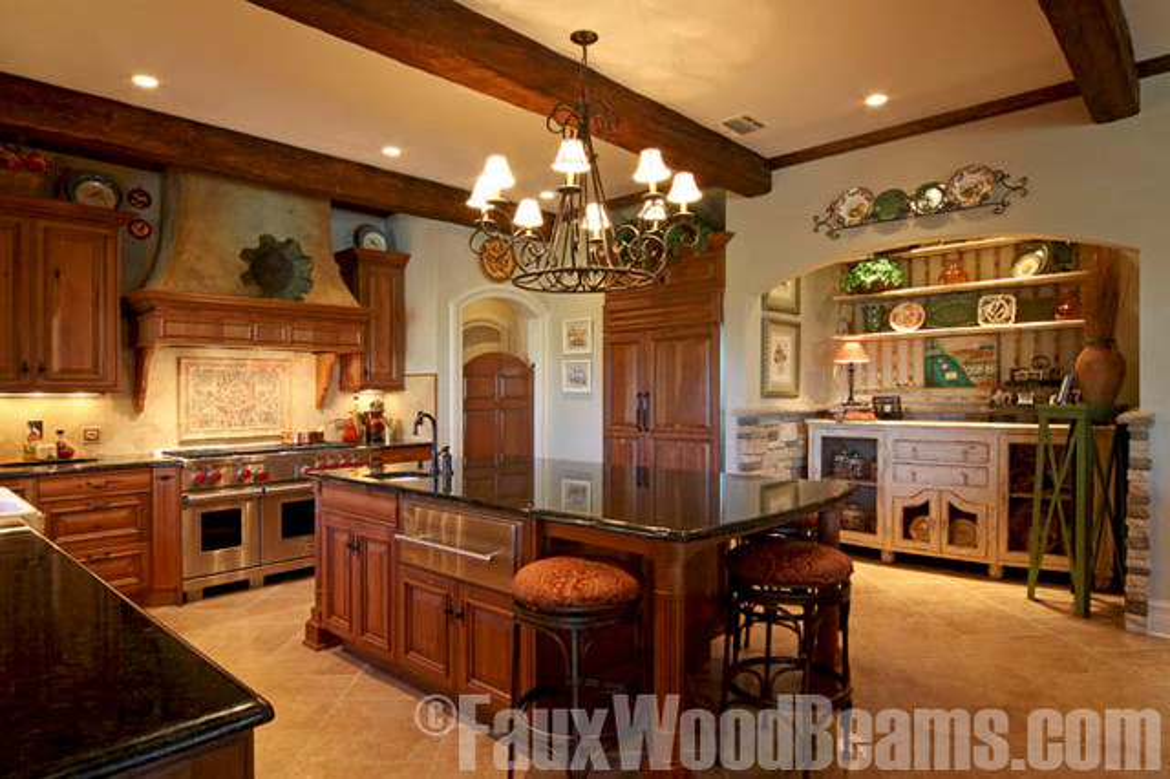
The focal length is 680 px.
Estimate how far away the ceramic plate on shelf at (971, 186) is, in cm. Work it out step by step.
Opposite edges: (946, 184), (995, 184)
Actual size ~ 30.1 cm
Size in the image = 995 - 946 = 49 px
Depth = focal length * actual size / size in the image = 680 * 30.1 / 49 = 417.7 cm
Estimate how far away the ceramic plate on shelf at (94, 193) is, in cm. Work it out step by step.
Opposite edges: (67, 187), (122, 196)
Actual size ~ 37.4 cm
Size in the image = sqrt((122 - 67)**2 + (196 - 187)**2) = 56 px
Depth = focal length * actual size / size in the image = 680 * 37.4 / 56 = 454.1 cm
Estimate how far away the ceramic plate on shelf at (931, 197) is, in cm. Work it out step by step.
Opposite edges: (910, 201), (947, 201)
Actual size ~ 23.2 cm
Size in the image = 947 - 910 = 37 px
Depth = focal length * actual size / size in the image = 680 * 23.2 / 37 = 426.4 cm
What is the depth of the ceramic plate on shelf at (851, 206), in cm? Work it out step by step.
Opposite edges: (829, 206), (873, 206)
Actual size ~ 30.1 cm
Size in the image = 873 - 829 = 44 px
Depth = focal length * actual size / size in the image = 680 * 30.1 / 44 = 465.2 cm
